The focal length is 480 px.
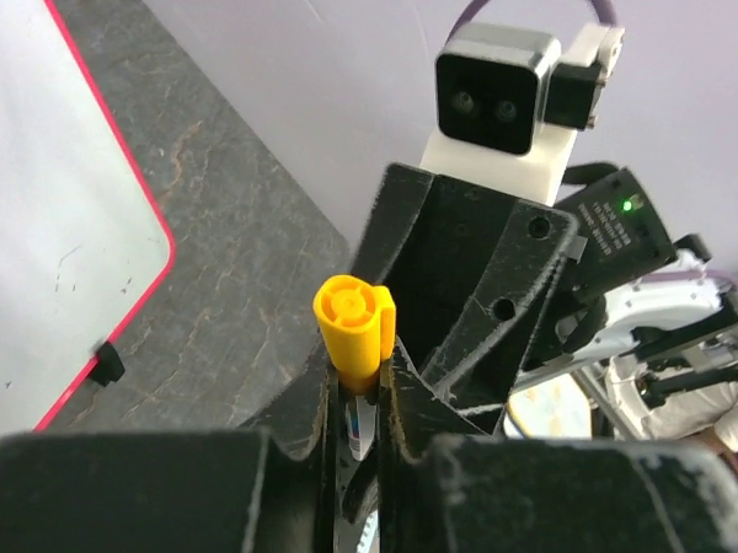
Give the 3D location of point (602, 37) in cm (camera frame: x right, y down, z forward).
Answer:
(9.0, -9.3, 18.6)

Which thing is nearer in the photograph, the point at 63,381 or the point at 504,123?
the point at 504,123

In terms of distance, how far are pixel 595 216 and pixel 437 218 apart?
0.345 feet

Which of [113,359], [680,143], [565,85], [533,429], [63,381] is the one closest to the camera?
[565,85]

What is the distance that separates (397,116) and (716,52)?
0.381 metres

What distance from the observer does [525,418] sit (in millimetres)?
870

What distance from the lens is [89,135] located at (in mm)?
351

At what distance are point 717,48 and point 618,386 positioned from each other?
1.051m

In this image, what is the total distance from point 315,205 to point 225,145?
6.22 inches

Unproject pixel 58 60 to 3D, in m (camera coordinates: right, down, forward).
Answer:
(-0.212, -0.147, 0.327)

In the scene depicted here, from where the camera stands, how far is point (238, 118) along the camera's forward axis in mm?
691

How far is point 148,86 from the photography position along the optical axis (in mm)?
582

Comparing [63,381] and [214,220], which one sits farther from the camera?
[214,220]

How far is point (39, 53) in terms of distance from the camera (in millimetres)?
314

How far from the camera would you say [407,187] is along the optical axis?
19.5 cm

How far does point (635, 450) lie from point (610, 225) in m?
0.244

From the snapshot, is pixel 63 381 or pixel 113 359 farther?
pixel 113 359

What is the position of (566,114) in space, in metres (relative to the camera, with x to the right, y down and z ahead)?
(0.077, -0.063, 0.187)

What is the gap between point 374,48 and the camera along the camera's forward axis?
0.640 m

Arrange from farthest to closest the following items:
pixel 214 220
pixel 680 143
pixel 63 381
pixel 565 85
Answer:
pixel 680 143 > pixel 214 220 > pixel 63 381 > pixel 565 85

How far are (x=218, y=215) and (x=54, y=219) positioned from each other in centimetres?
25.0

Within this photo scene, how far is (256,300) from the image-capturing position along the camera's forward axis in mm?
544

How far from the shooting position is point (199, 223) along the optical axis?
0.538m
